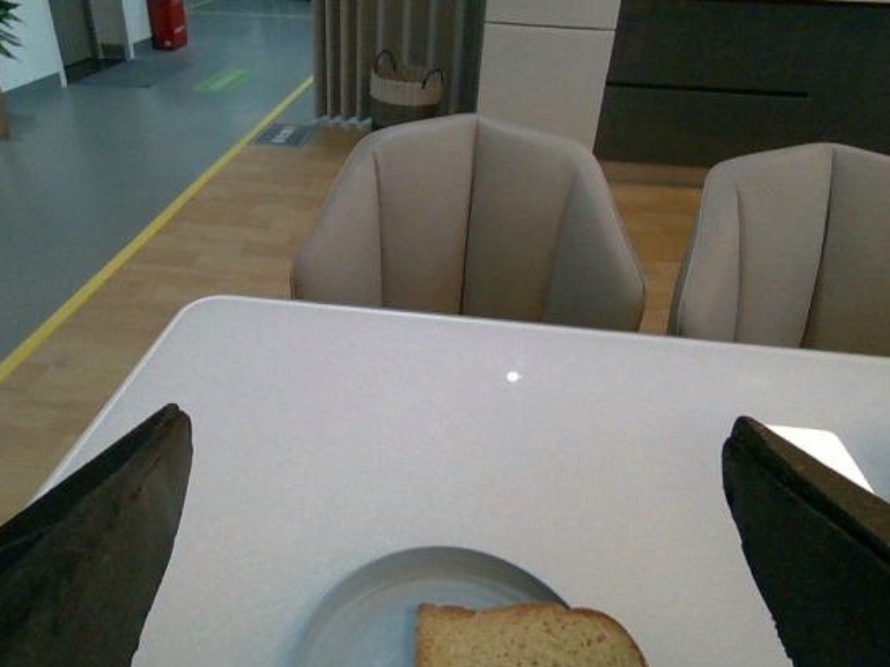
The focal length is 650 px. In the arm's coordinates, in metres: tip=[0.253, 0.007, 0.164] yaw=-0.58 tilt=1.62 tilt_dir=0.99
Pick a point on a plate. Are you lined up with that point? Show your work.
Plate: pixel (365, 612)
Going straight down, the gripper lands: below the image
Offset right in the image ≈ -0.019 m
Offset up in the image ≈ 0.216 m
Image right, in the arm's axes = (cos(yaw), sin(yaw)) = (cos(-0.58), sin(-0.58)) = (0.836, -0.548)
Image up, in the arm's axes = (-sin(yaw), cos(yaw)) = (0.548, 0.836)
Move = offset right × image right + offset up × image up = -0.019 × (0.836, -0.548) + 0.216 × (0.548, 0.836) = (0.102, 0.191) m
Target = tip + move = (0.253, 0.007) + (0.102, 0.191) = (0.355, 0.198) m
Distance to move = √(0.102² + 0.191²) = 0.217 m
Lined up (within 0.02 m)? 0.217 ≥ 0.02, so no
